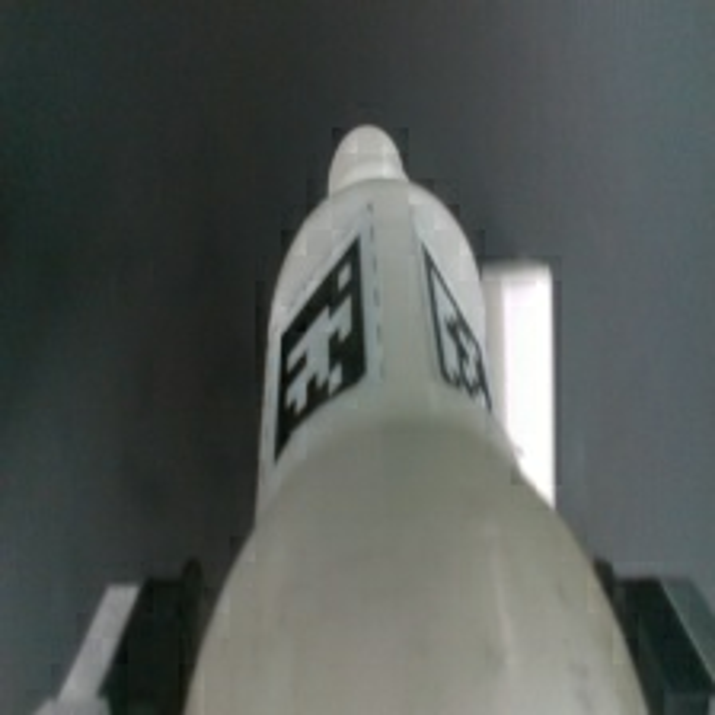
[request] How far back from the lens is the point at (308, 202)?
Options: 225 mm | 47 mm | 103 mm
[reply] 225 mm
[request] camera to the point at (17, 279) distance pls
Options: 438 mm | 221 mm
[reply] 221 mm
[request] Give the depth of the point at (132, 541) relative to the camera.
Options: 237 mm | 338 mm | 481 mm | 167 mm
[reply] 237 mm
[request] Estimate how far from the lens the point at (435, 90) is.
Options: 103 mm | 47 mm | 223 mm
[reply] 223 mm
